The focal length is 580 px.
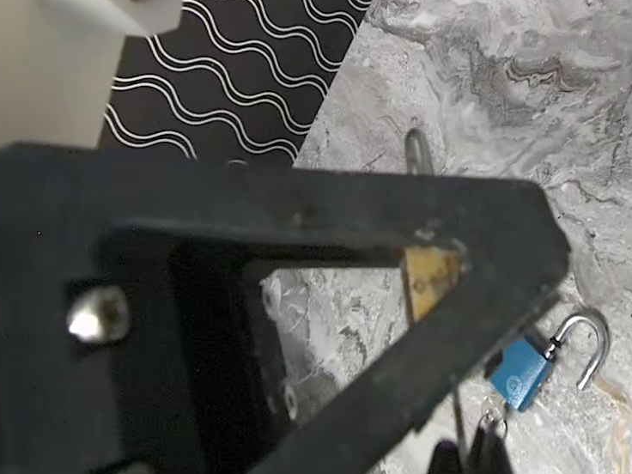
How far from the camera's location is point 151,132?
64.6 centimetres

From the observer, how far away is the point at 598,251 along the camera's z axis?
1.094 feet

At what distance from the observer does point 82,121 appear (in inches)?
5.43

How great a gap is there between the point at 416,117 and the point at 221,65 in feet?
0.813

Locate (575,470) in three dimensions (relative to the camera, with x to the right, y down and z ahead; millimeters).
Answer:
(145, 123, 318)

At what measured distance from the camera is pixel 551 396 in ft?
1.112

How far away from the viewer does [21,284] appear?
0.084 metres

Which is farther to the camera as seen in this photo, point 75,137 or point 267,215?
point 75,137

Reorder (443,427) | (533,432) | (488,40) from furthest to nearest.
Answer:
(488,40)
(443,427)
(533,432)

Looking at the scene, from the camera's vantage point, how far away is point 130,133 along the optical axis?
637 millimetres

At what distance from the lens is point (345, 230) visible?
0.087 meters

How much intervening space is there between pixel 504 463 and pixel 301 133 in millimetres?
654

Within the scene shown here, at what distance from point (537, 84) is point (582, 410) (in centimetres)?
21.9

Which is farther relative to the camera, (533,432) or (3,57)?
(533,432)

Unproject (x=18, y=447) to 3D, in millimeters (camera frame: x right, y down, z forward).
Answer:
(-31, 21, 80)

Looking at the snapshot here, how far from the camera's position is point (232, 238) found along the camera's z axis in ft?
0.292

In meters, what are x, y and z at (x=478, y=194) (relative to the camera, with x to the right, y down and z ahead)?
(0.025, -0.006, 0.085)

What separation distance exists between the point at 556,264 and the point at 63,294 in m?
0.065

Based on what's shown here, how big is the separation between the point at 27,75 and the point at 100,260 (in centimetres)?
5.5

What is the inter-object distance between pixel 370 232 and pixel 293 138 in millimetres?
641

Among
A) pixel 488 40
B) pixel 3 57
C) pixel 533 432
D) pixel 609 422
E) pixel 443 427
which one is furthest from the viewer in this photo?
pixel 488 40

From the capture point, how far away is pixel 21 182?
0.284 ft
